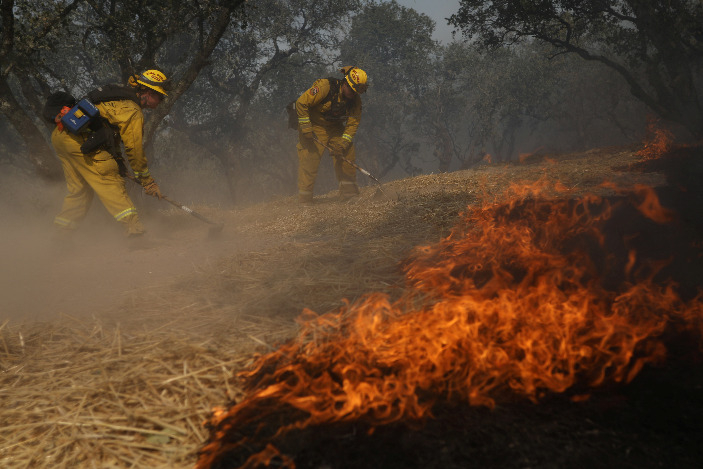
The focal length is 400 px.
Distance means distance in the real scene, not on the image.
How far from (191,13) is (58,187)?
472cm

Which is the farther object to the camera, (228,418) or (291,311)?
(291,311)

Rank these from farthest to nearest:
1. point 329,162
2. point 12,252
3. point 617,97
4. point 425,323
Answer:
point 329,162
point 617,97
point 12,252
point 425,323

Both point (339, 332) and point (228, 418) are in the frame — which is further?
point (339, 332)

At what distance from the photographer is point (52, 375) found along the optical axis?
2.11 metres

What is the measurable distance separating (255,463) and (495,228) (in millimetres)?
3108

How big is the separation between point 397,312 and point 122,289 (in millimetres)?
2437

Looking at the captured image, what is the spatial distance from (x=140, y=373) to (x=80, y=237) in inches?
191

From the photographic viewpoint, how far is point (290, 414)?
66.1 inches

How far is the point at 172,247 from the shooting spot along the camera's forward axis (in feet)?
15.7

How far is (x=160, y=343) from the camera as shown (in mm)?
2275

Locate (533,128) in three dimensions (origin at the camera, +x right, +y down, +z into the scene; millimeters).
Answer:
(12552, -7318, 27625)

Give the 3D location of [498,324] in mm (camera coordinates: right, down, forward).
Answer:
(774, 476, 2113)

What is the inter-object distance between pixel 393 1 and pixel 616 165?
56.3ft

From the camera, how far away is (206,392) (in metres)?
1.84

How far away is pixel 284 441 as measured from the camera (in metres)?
1.55

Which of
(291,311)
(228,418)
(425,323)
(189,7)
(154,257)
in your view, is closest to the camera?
(228,418)

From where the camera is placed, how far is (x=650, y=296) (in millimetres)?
2459

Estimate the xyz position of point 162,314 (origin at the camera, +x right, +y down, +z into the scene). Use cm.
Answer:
(-129, 55, 274)

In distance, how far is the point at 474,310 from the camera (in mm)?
2203

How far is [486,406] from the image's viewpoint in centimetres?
166

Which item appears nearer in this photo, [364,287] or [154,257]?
[364,287]

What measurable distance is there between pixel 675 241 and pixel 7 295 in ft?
18.9
